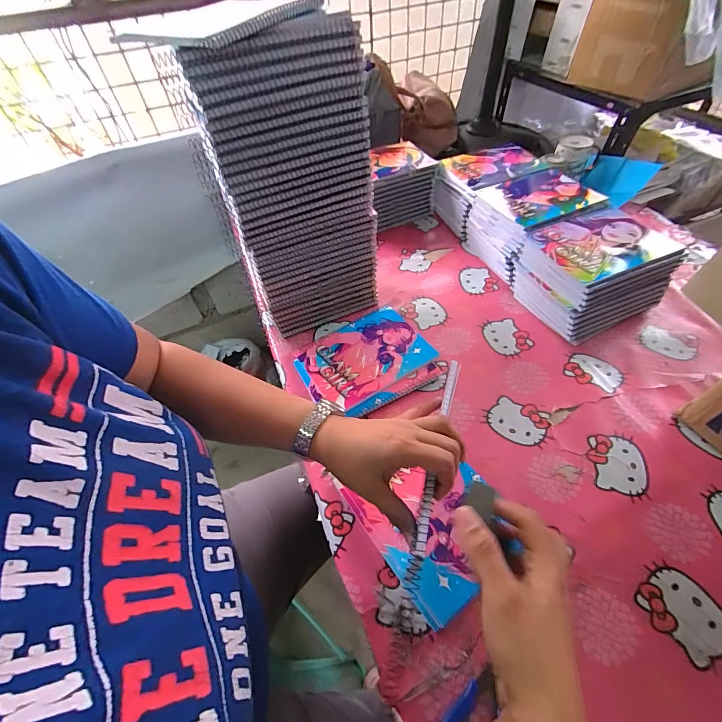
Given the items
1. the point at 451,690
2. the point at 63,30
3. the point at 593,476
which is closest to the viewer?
the point at 451,690

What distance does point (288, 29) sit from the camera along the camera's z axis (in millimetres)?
379

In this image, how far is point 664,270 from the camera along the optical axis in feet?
1.89

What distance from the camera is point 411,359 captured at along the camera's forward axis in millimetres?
588

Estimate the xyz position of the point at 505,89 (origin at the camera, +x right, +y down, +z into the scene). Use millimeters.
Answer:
(440, -825, 1096)

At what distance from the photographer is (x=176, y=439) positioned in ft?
0.90

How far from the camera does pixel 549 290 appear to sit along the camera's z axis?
0.60 metres

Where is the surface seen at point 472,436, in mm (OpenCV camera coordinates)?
(159, 108, 514)

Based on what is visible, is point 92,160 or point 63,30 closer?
point 63,30

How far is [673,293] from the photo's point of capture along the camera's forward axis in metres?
0.65

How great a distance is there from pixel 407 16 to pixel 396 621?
1320mm

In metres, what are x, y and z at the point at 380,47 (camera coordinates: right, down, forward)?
(0.053, -0.852, 0.978)

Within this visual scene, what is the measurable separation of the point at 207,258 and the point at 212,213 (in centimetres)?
13.3

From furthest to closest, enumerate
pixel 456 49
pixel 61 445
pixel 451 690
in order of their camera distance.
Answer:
pixel 456 49 → pixel 451 690 → pixel 61 445

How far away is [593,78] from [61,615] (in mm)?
1279

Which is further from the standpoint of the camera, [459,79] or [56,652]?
[459,79]

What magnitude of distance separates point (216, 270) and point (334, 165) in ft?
2.41

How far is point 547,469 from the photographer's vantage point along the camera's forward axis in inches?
18.84

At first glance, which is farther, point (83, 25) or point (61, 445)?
point (83, 25)

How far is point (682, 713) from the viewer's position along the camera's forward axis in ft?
1.08

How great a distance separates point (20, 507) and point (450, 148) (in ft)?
3.83

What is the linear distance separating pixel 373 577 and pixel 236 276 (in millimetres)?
1080

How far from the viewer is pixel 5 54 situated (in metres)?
0.73
